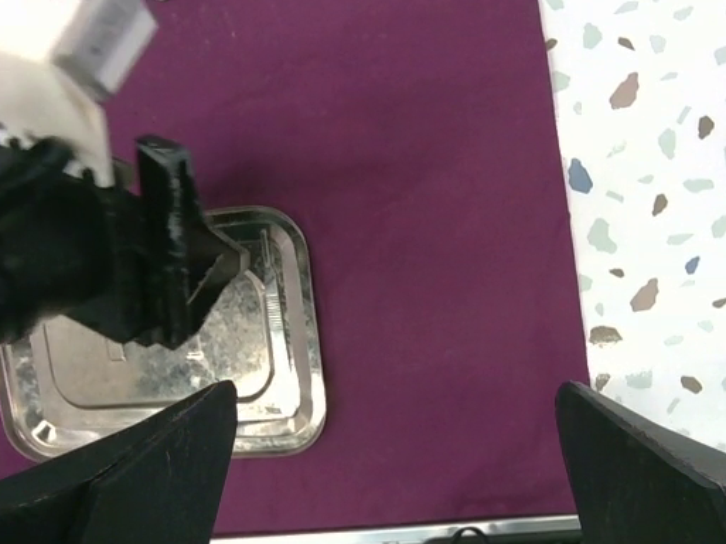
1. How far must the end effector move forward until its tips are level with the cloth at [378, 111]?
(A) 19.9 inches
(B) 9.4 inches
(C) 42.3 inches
B
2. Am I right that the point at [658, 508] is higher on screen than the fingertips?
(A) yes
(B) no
B
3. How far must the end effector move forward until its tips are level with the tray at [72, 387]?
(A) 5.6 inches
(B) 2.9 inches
A
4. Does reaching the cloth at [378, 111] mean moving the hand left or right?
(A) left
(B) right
A
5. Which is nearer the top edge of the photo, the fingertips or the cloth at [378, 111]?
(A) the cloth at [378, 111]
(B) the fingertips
A
